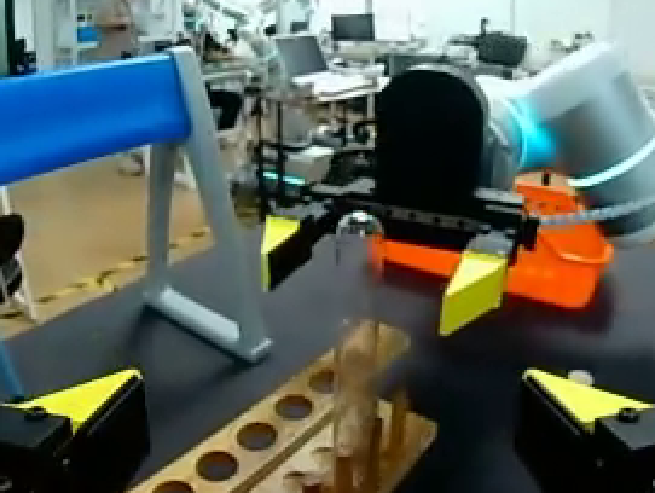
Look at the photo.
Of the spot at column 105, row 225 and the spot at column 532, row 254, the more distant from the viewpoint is the spot at column 105, row 225.
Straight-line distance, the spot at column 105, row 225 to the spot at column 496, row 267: 2.87 m.
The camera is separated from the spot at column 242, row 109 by 4.34 m.
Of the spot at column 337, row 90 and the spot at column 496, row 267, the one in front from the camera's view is the spot at column 496, row 267.
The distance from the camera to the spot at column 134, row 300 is 0.55 m.
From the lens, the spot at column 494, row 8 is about 4.75 m away.
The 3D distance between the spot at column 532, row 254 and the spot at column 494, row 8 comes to 5.13 m.
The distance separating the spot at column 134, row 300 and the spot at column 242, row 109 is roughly 4.03 m.
